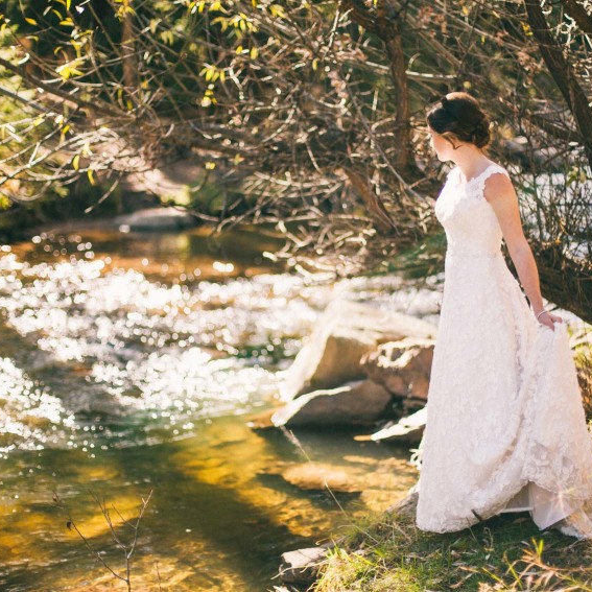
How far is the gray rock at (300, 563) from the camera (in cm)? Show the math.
Endpoints: (281, 559), (328, 553)
Real size ≈ 27.3 cm
Size in pixels = √((328 − 281)² + (559 − 553)²) = 47 px
Focal length ≈ 860 px
Depth = focal length × real size ÷ size in pixels = 860 × 27.3 ÷ 47 = 499.5 cm
